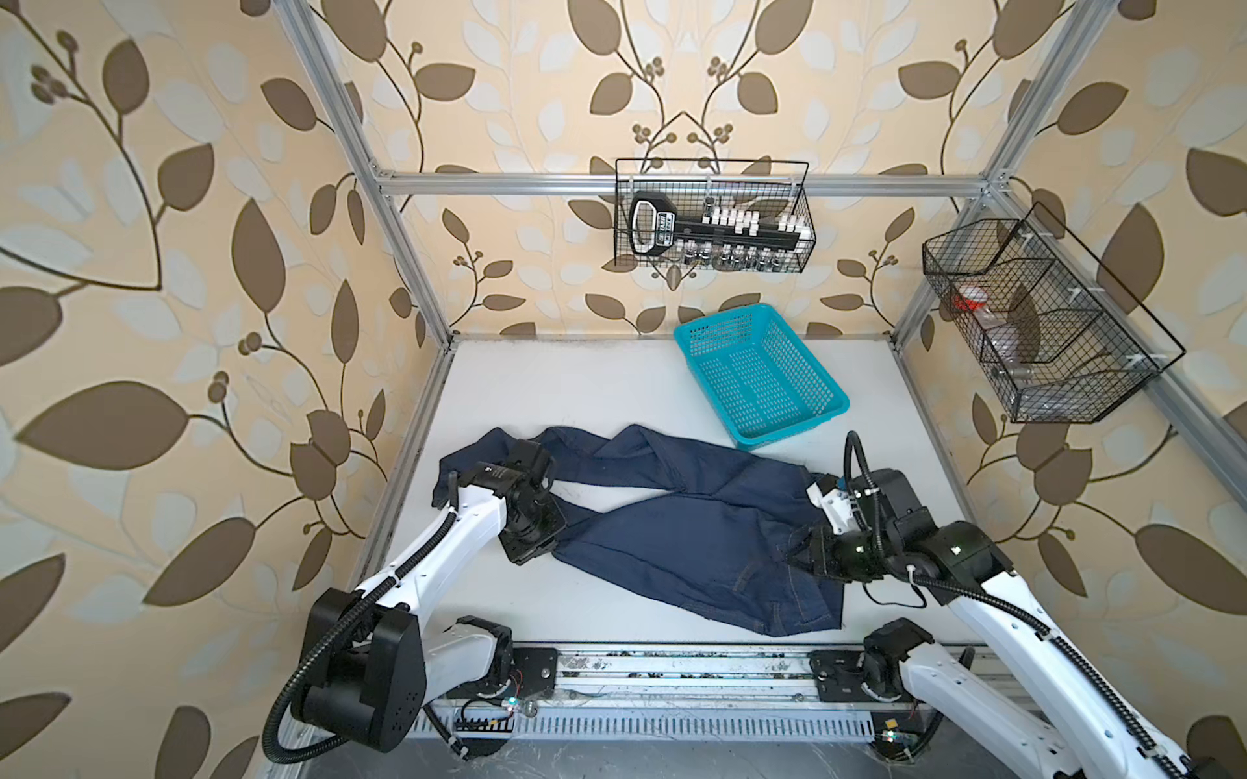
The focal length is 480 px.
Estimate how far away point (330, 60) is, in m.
0.79
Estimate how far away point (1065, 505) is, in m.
0.79
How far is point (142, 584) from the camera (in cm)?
52.9
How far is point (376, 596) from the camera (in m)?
0.43
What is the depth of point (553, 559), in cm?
81.9
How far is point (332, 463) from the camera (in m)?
0.85
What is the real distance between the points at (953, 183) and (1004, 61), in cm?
19.6
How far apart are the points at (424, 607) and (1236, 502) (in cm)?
87.0
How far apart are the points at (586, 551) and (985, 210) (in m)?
1.00
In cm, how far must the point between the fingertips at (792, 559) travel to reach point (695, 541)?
18.0
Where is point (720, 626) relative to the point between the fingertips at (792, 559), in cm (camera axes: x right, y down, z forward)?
-10.0, 13.6, 6.4
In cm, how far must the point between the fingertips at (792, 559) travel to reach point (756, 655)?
18.4
